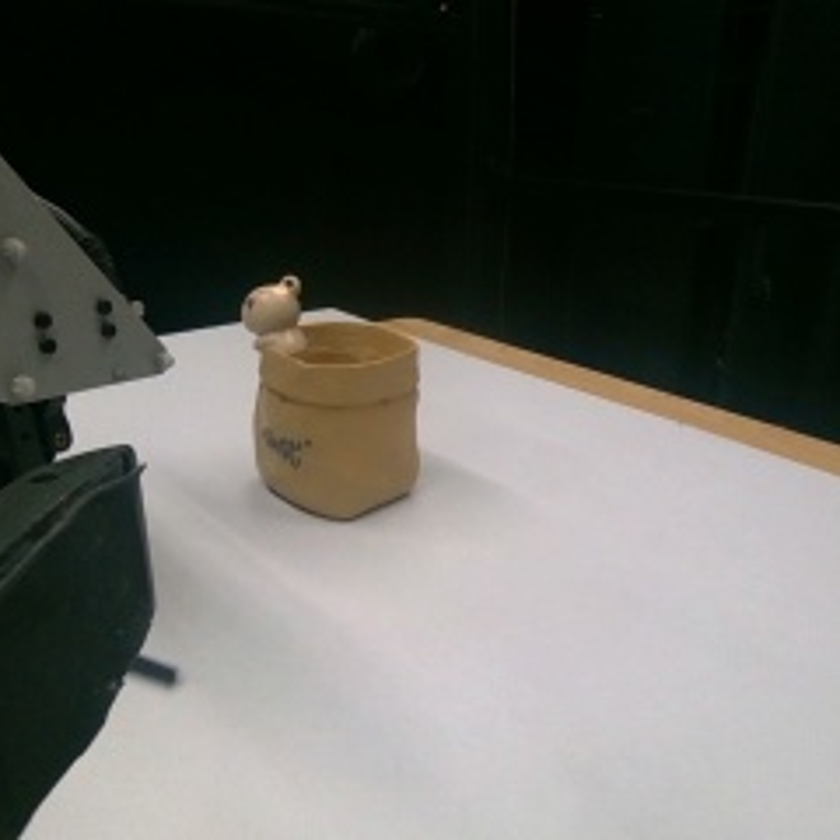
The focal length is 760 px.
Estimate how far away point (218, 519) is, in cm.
35.7
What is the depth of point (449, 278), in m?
1.533
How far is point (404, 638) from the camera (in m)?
0.278
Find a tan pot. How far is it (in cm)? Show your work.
Location: (337, 428)
Edges: (257, 399), (418, 399)
Span in pixels = 418 − 257 = 161 px
Real span ≈ 7.6 cm
Distance from the camera = focal length × real span ÷ span in pixels = 760 × 7.6 ÷ 161 = 35.9 cm
